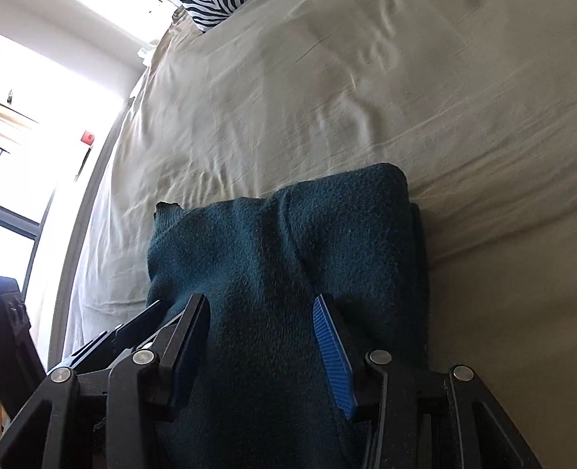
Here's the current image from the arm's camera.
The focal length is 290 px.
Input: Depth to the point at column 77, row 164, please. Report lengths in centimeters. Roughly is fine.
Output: 201 cm
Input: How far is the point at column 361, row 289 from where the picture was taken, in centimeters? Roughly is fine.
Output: 12 cm
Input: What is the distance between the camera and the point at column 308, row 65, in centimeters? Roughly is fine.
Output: 27 cm
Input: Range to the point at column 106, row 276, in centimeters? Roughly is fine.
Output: 43 cm
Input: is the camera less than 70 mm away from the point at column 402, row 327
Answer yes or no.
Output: no
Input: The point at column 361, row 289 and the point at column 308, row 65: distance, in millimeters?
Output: 256 mm
